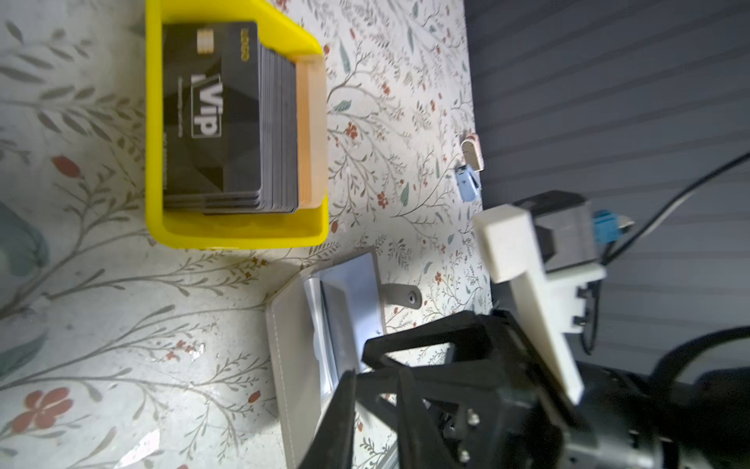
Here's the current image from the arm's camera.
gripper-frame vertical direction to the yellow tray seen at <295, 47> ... up
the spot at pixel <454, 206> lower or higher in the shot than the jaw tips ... higher
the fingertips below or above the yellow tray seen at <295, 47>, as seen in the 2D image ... below
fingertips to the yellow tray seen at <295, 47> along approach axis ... 15.2 cm
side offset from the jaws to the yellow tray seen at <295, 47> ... 5.1 cm left
